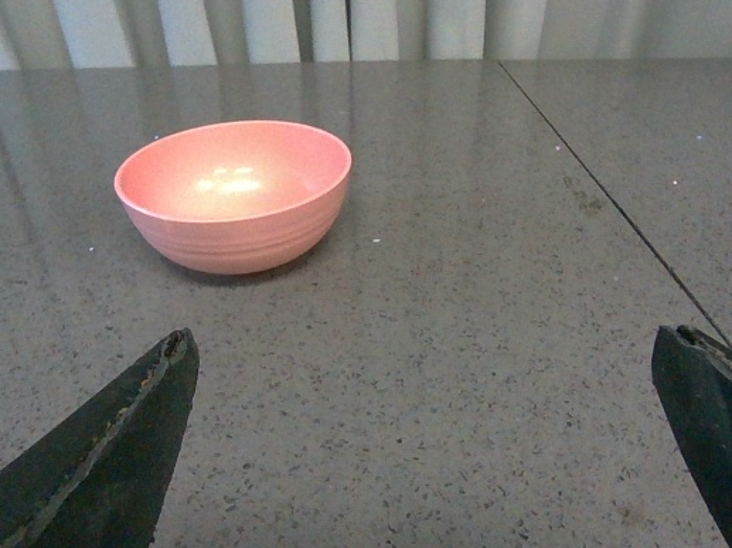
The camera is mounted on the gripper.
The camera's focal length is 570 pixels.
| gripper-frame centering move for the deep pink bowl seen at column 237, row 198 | 10 centimeters to the left / 12 centimeters down. |
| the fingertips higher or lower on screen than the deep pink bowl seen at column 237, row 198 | Lower. |
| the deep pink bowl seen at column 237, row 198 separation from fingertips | 31 centimeters. |
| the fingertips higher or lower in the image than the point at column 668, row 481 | Higher. |
